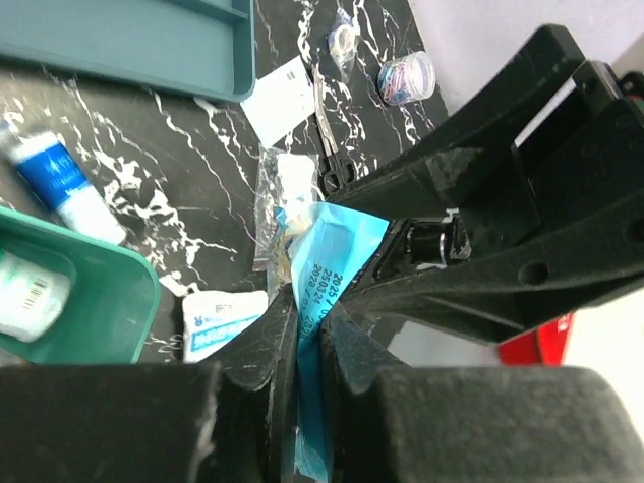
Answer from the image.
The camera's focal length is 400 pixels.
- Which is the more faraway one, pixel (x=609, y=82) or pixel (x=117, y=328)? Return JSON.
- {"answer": "pixel (x=117, y=328)"}
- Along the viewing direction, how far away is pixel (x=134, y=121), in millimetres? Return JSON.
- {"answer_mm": 310}
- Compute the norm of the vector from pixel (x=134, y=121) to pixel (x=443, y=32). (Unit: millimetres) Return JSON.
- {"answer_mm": 530}
